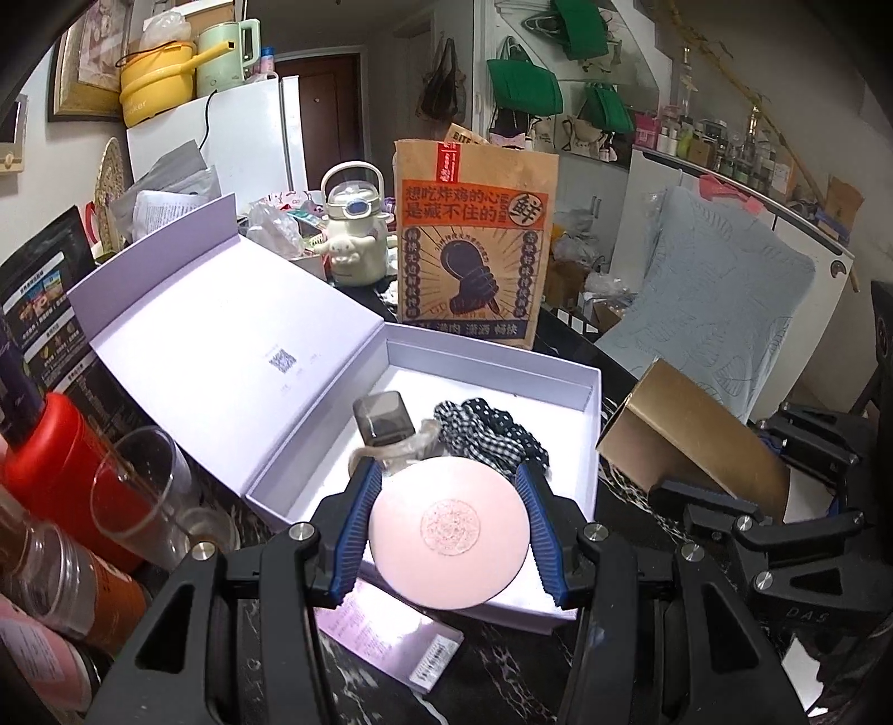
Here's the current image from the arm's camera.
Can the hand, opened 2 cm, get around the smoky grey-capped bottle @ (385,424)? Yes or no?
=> No
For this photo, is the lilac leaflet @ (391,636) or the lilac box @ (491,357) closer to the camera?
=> lilac leaflet
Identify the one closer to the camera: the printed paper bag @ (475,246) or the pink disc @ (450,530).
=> pink disc
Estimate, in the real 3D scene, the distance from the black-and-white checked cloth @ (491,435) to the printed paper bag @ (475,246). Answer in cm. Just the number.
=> 17.9
